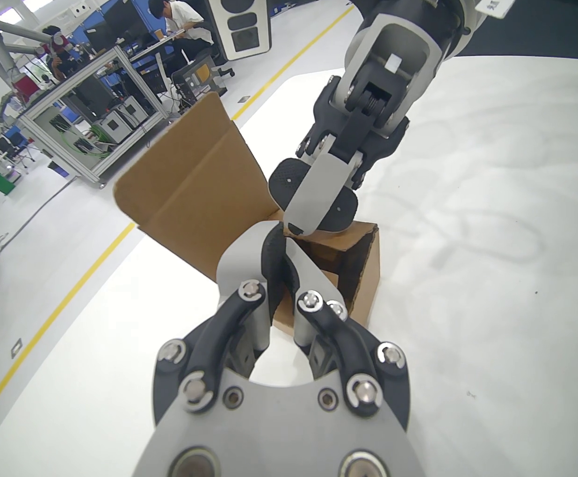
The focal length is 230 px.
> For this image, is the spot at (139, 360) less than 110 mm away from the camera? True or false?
False
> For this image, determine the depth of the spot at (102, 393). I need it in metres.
Around 0.237 m
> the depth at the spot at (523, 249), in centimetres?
Around 18.1 cm
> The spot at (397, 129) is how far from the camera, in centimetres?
Around 11.9 cm
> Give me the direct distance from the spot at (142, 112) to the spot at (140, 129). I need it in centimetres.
Around 22.4 cm
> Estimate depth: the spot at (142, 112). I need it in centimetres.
Around 248.5 cm
